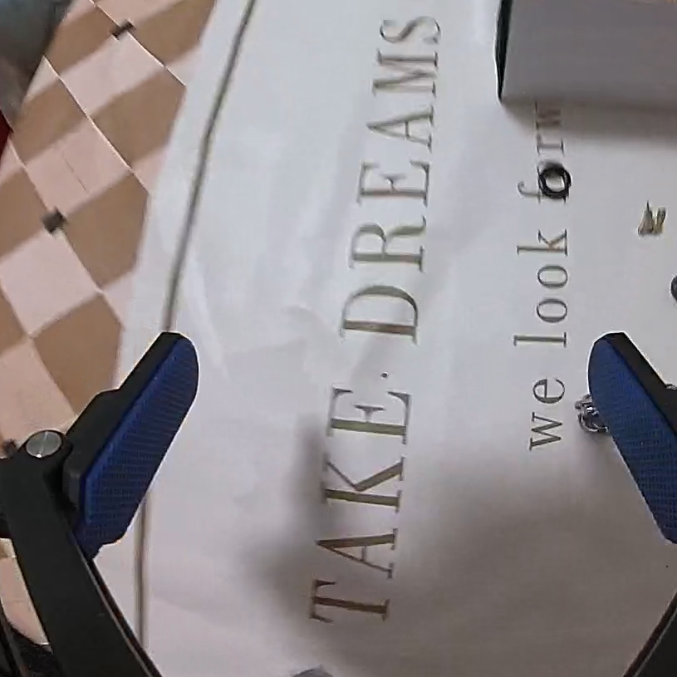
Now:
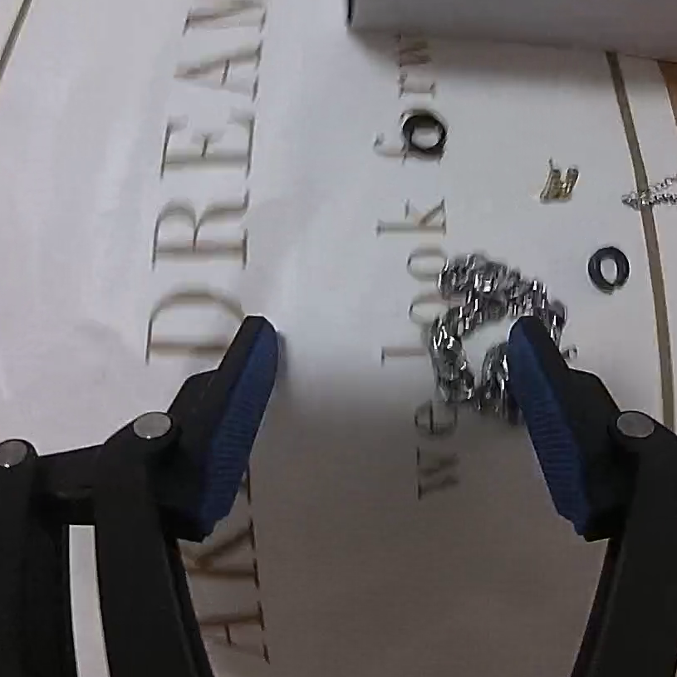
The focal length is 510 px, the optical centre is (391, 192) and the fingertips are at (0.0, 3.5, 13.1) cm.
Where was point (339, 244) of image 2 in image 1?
[489, 259]
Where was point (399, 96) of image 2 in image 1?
[537, 151]
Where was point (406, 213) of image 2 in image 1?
[539, 238]
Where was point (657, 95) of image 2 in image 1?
out of view
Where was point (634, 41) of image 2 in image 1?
out of view
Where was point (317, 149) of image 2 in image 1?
[476, 189]
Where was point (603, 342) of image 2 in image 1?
out of view
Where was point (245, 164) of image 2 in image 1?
[423, 198]
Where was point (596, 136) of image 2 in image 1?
out of view
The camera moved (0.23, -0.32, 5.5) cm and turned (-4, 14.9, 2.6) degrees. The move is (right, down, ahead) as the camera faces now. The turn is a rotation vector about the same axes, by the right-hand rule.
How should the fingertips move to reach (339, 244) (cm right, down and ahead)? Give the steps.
Match in image 1: (489, 259)
Lens distortion: small
Corrected for the turn = (489, 259) rotated by (4, -14.9, -2.6) degrees = (357, 221)
Disparity in y = 221 - 244 = -23 px
Pixels from centre = 221 - 192 = 29 px
Depth = (focal length · move down - pixels from centre · move ahead) / disparity = (510 · (-0.32) - 29 · 5.5) / (-23) = (-163.2 - 159.5) / (-23) = -322.7 / (-23) = 14.0 cm
Right of the camera = (x - centre x) · depth / focal length = (339 - 391) · 14.0 / 510 = -1.4 cm
Down from the camera = (y - centre y) · depth / focal length = (244 - 192) · 14.0 / 510 = 1.4 cm
From the fingertips = (right, down, depth) - fingertips = (-1.4, 1.4, 14.0) - (0.0, 3.5, 13.1) = (-1.4, -2.1, 0.9) cm
Between the fingers? maybe
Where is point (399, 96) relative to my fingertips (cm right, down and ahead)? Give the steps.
Match in image 1: (537, 151)
Lens distortion: too large to triangulate
Depth ≈ 15.6 cm
Right of the camera = (x - centre x) · depth / focal length = (399 - 391) · 15.6 / 510 = 0.2 cm
Down from the camera = (y - centre y) · depth / focal length = (96 - 192) · 15.6 / 510 = -2.9 cm
From the fingertips = (right, down, depth) - fingertips = (0.2, -2.9, 15.6) - (0.0, 3.5, 13.1) = (0.2, -6.4, 2.5) cm
Between the fingers? no
